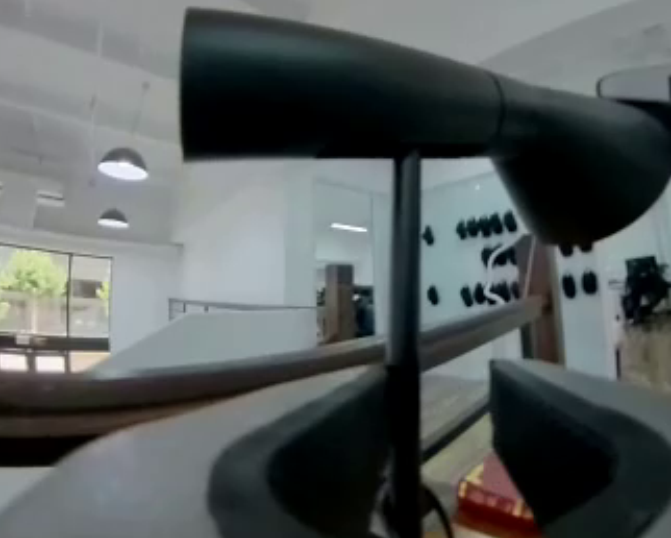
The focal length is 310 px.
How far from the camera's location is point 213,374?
340 millimetres

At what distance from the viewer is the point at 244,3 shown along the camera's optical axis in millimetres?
2330

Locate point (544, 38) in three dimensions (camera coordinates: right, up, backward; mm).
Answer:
(920, 1065, -986)

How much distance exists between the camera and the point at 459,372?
3585 millimetres

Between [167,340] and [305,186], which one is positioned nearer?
[167,340]

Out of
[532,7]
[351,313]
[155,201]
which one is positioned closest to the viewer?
[532,7]

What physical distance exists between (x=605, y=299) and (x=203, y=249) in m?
5.59

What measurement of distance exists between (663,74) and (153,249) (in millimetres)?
7645

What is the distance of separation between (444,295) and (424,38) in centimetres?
284.4

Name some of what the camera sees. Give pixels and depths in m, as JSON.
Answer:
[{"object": "thin stem", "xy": [407, 309], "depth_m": 0.104}]

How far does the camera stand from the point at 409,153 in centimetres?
10.7

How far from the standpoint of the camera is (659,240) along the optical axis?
4.00m

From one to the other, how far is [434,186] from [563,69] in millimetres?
2116

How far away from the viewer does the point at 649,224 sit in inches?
162.77

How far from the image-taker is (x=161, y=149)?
4.99 meters

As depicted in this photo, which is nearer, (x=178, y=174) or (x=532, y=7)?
(x=532, y=7)

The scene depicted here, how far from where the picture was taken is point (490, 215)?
3158 mm

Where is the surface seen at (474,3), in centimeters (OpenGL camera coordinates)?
(68.7, 147.5, -124.0)
